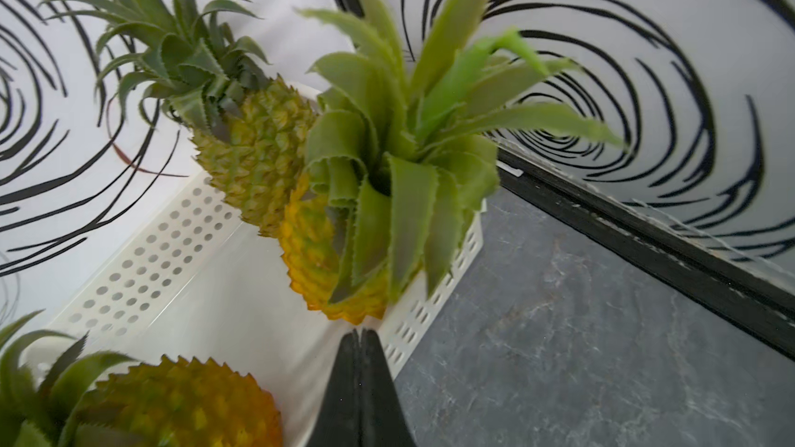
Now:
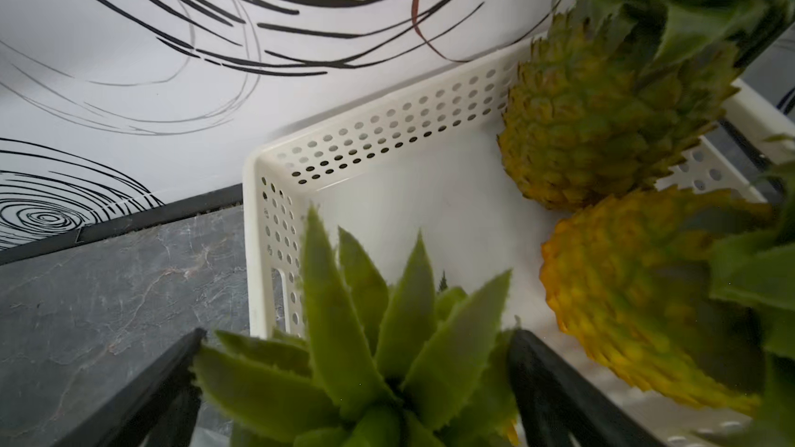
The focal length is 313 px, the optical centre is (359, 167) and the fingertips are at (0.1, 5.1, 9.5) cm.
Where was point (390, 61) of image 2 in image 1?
[139, 200]
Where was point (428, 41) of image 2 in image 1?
[160, 173]
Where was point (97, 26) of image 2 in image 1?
out of view
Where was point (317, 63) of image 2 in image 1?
[69, 235]
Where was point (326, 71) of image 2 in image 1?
[85, 237]
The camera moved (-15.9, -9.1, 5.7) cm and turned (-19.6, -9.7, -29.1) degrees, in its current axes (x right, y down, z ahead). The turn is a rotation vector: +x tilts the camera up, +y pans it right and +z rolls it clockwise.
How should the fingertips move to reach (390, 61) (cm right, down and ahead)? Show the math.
Same point in image 1: (139, 200)
Lens distortion: small
Without the rotation = (139, 200) rotated by (19.6, 9.7, 29.1) degrees = (233, 0)
Disparity in x = 233 - 390 = -157 px
Pixels from centre = 233 - 359 = -126 px
Depth = (focal length × move right - pixels from centre × move ahead) / disparity = (313 × (-15.9) - (-126) × 5.7) / (-157) = (-4976.7 - (-718.2)) / (-157) = -4258.5 / (-157) = 27.1 cm
Right of the camera ≈ 2.7 cm
Down from the camera ≈ -8.6 cm
Offset = (right, down, depth) - fingertips = (2.7, -8.6, 27.1) - (0.1, 5.1, 9.5) = (2.6, -13.7, 17.6) cm
Between the fingers? no
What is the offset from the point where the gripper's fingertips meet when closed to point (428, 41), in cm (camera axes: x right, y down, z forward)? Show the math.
Same point in image 1: (160, 173)
Lens distortion: small
Without the rotation = (160, 173) rotated by (19.6, 9.7, 29.1) degrees = (259, -18)
Disparity in x = 259 - 428 = -169 px
Pixels from centre = 259 - 359 = -100 px
Depth = (focal length × move right - pixels from centre × move ahead) / disparity = (313 × (-15.9) - (-100) × 5.7) / (-169) = (-4976.7 - (-570)) / (-169) = -4406.7 / (-169) = 26.1 cm
Right of the camera ≈ 5.8 cm
Down from the camera ≈ -9.7 cm
Offset = (right, down, depth) - fingertips = (5.8, -9.7, 26.1) - (0.1, 5.1, 9.5) = (5.7, -14.8, 16.6) cm
Between the fingers? no
